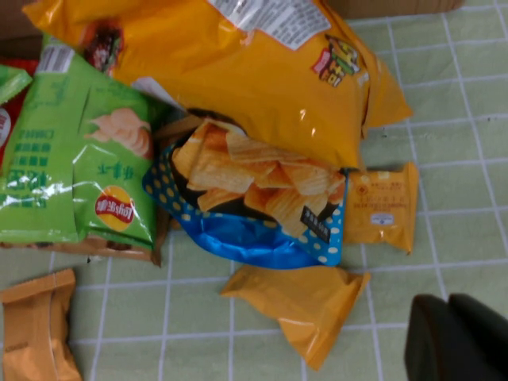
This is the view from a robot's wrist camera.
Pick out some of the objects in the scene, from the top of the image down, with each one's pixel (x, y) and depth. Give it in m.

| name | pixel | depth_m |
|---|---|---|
| large orange snack bag | [293, 75] | 0.251 |
| green chip bag | [78, 152] | 0.330 |
| blue chip bag | [241, 198] | 0.289 |
| small orange snack packet | [381, 206] | 0.329 |
| brown snack packet | [93, 245] | 0.355 |
| small orange snack packet | [311, 305] | 0.304 |
| small orange snack packet | [36, 348] | 0.321 |

